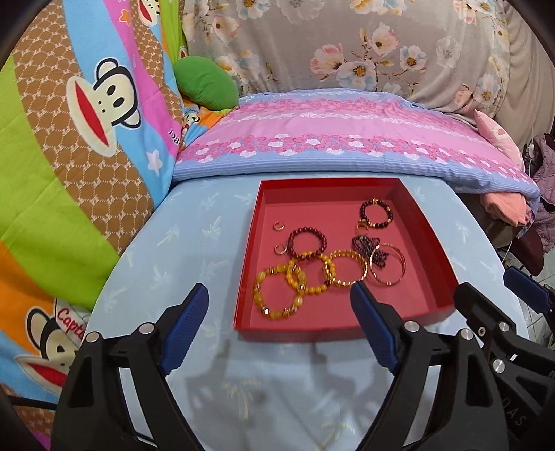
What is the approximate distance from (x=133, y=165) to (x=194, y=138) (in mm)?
295

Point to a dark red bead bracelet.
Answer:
(307,243)

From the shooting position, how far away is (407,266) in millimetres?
247

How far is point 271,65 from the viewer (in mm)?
863

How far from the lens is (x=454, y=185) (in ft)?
1.345

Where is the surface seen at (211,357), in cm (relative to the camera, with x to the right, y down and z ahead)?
(-7.2, 14.4, 19.2)

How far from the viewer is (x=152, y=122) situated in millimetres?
402

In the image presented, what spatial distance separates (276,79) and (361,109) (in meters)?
0.495

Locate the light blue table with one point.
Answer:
(194, 250)

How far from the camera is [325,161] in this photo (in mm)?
416

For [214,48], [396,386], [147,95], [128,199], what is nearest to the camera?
[396,386]

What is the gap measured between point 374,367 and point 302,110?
0.790 m

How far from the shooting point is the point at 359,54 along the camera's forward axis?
2.451ft

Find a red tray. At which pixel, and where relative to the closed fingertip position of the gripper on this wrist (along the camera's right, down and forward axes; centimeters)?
(430, 239), offset (20.1, -1.6, 9.7)

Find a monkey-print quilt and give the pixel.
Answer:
(87, 139)

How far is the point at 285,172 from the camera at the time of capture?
0.451 m

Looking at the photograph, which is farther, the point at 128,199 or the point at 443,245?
the point at 128,199

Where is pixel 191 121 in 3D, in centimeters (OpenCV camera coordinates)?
(-28.6, -34.4, 60.6)

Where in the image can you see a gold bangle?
(387, 267)

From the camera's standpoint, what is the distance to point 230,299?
0.807ft

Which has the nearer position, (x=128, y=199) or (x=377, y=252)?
(x=377, y=252)

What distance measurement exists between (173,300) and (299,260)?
0.176 m
